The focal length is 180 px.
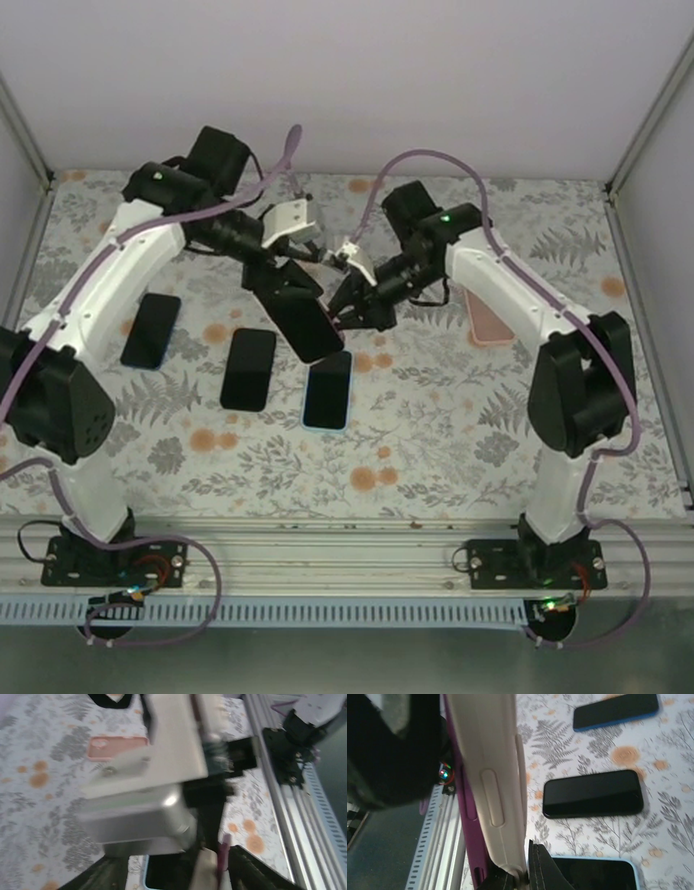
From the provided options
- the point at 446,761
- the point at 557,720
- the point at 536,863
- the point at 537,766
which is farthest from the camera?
the point at 446,761

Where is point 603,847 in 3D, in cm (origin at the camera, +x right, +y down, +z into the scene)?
(12.0, 7.8, 25.4)

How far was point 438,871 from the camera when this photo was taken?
365 millimetres

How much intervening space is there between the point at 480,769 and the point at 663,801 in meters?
0.294

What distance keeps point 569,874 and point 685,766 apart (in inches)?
9.04

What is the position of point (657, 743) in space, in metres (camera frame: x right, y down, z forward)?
(0.224, -0.082, 0.285)

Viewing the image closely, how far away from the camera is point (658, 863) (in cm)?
21.9

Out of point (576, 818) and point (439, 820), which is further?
point (439, 820)

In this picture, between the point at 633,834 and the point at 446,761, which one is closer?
the point at 633,834

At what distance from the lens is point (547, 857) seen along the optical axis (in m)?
0.076

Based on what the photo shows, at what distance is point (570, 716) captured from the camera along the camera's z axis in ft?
1.292

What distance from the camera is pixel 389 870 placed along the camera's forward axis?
0.425 metres

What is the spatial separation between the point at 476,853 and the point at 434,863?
1.253 ft

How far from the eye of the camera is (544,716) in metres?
0.432

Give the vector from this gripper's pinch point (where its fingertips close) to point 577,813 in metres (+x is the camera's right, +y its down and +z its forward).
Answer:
(0.089, -0.002, 0.187)

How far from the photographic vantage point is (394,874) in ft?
1.350

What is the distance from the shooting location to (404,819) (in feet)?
1.611

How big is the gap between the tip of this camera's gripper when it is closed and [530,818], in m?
0.233

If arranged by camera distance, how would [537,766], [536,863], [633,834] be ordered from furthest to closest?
1. [537,766]
2. [633,834]
3. [536,863]

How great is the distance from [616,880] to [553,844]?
0.327 feet

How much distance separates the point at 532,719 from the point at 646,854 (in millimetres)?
374

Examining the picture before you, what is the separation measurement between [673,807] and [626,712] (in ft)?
0.631

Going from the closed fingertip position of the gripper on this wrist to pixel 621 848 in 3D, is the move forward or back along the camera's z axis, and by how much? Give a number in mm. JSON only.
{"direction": "forward", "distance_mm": 149}

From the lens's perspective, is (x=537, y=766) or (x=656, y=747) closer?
(x=656, y=747)

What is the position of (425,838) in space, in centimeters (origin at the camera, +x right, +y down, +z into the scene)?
(-23.1, 10.8, 42.0)

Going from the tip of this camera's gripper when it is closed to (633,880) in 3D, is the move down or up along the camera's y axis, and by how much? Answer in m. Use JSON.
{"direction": "down", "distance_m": 0.073}

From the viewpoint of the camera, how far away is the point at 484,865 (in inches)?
2.48
